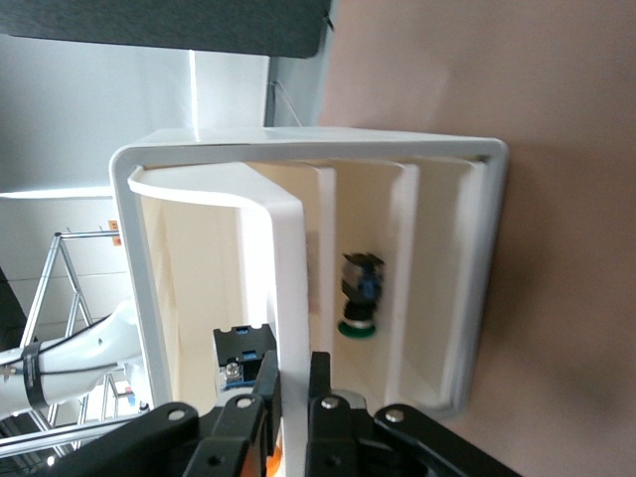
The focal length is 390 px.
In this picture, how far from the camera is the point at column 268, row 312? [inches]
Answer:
11.1 in
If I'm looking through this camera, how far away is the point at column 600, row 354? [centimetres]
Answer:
25.7 cm
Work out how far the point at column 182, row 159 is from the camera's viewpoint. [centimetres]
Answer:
22.7 cm
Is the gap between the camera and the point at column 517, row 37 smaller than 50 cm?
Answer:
yes
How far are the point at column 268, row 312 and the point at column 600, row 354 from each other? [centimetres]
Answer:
22.9 cm
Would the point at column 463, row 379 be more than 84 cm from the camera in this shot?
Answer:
no
